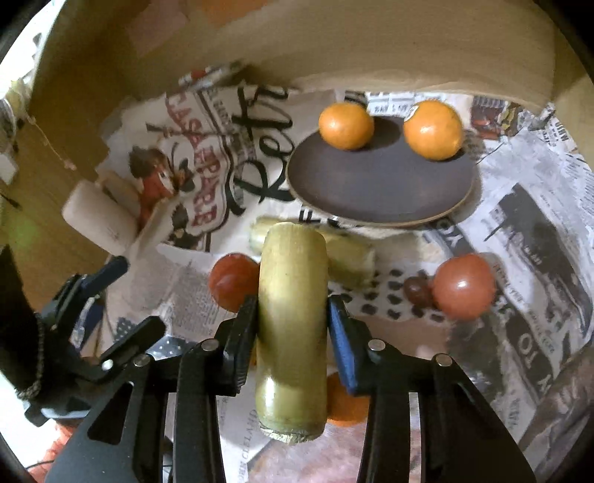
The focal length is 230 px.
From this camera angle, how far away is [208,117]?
252 mm

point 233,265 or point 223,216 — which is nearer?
point 233,265

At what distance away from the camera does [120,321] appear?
227 mm

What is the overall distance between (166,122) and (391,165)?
29.7cm

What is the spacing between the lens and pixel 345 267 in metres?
0.152

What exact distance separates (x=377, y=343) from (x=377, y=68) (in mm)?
338

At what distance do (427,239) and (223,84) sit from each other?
30.2 cm

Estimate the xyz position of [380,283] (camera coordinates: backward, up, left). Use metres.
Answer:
(-0.163, -0.028, -0.067)

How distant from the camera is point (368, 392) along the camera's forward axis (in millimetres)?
63

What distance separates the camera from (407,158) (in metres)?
0.213

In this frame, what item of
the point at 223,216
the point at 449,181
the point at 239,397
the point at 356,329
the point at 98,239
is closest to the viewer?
the point at 356,329

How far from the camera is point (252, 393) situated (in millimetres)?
148

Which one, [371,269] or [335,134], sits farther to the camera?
[335,134]

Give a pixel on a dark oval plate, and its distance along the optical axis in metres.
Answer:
(378, 189), 0.203 metres

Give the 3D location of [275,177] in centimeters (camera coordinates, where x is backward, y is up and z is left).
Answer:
(-26.3, 8.1, 1.8)

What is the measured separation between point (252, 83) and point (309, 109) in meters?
0.119

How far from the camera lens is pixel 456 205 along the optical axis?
144 millimetres

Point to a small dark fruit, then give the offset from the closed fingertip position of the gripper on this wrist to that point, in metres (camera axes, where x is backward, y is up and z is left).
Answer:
(417,292), offset (-0.010, 0.005, -0.086)

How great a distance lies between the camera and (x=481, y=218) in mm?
154
